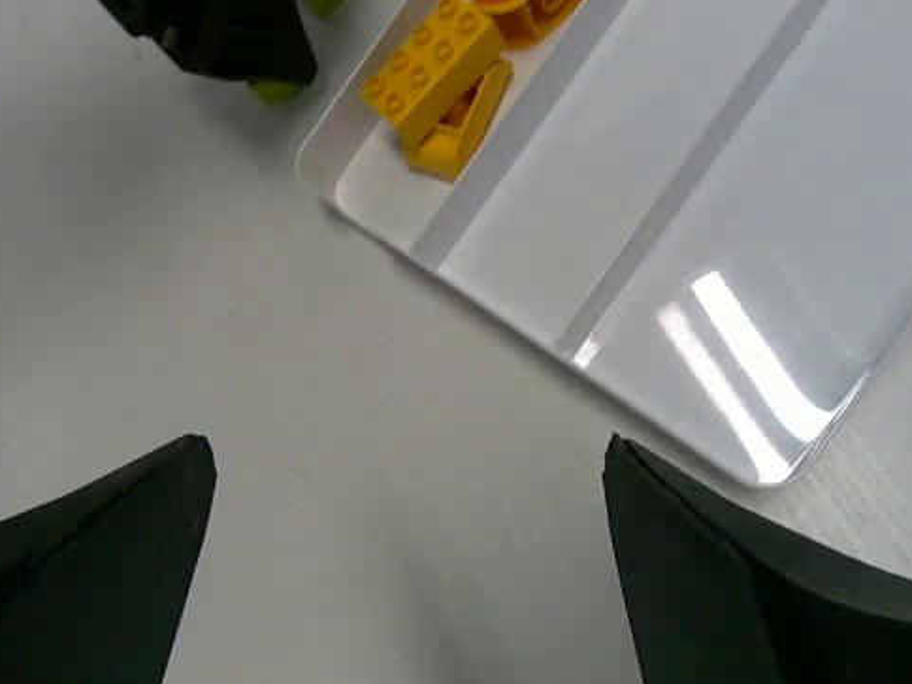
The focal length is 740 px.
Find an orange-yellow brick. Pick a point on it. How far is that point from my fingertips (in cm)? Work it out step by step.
Where the fingertips would meet: pixel (408, 455), depth ≈ 14.9 cm
Orange-yellow brick: pixel (424, 78), depth ≈ 33.5 cm
Ahead = object depth - fingertip depth = 33.5 - 14.9 = 18.6 cm
Right of the fingertips ≈ 0.0 cm
Down from the fingertips ≈ -15.1 cm
Total distance = √(ahead² + right² + down²) = √(18.6² + 0.0² + (-15.1)²) = 24.0 cm
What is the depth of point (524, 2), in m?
0.339
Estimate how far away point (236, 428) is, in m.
0.386
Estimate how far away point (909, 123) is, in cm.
30.2
